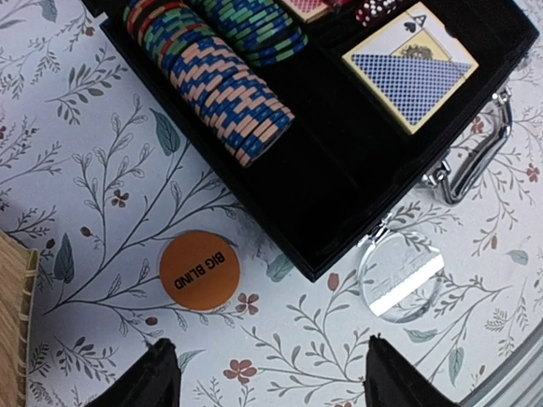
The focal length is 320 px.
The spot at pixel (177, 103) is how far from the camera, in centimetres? 16.4
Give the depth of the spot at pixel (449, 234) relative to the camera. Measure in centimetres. 19.9
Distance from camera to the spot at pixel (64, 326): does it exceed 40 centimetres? No
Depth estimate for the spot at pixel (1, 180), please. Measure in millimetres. 180
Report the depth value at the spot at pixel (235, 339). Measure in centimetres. 18.5
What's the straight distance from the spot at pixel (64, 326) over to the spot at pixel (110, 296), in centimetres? 4.7
